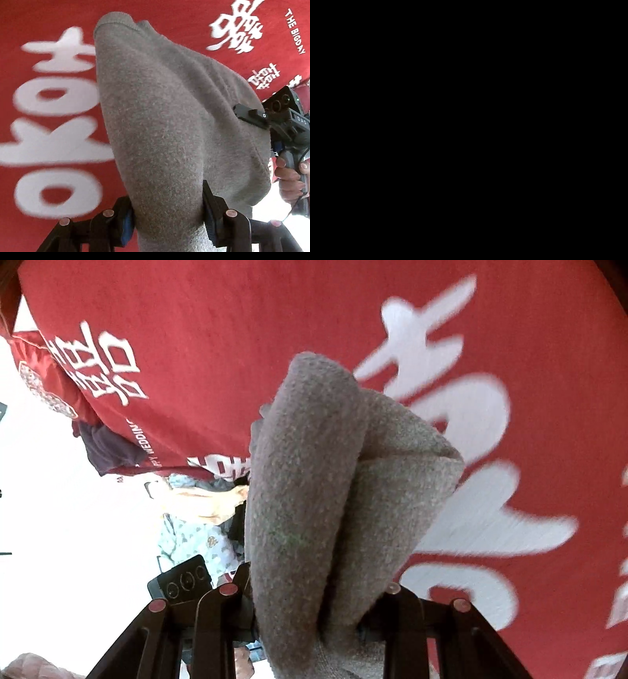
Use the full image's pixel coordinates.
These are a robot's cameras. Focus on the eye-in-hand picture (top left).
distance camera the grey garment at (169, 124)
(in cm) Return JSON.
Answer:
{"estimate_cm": 10.1}
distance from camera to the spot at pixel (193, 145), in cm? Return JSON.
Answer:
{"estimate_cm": 10.4}
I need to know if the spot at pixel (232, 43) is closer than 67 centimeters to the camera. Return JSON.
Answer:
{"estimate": true}
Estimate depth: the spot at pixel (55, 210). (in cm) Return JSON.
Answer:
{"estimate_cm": 13.9}
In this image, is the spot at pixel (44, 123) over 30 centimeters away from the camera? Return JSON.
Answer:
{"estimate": false}
